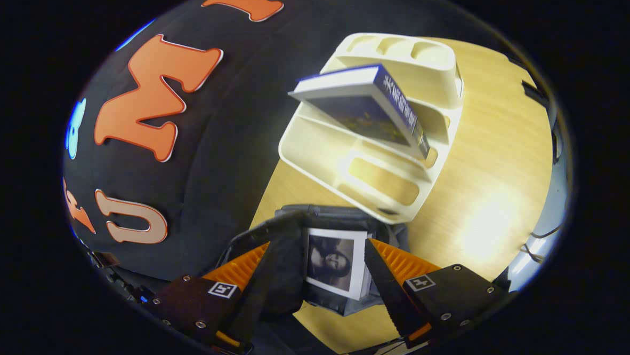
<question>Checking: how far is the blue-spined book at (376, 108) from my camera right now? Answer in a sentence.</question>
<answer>The blue-spined book at (376, 108) appears at a camera distance of 17.5 cm.</answer>
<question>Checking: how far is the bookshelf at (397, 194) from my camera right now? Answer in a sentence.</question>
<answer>The bookshelf at (397, 194) appears at a camera distance of 32.7 cm.</answer>
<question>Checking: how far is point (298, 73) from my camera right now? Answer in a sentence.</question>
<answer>Point (298, 73) appears at a camera distance of 47.3 cm.</answer>
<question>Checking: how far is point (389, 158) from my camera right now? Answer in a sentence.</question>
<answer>Point (389, 158) appears at a camera distance of 34.6 cm.</answer>
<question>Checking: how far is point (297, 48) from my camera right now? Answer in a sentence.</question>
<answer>Point (297, 48) appears at a camera distance of 40.5 cm.</answer>
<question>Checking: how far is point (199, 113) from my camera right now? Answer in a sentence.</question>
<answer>Point (199, 113) appears at a camera distance of 34.1 cm.</answer>
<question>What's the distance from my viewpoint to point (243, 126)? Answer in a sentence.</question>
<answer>Measured from the camera, point (243, 126) is 46.1 cm away.</answer>
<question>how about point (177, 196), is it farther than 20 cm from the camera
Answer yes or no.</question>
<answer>yes</answer>
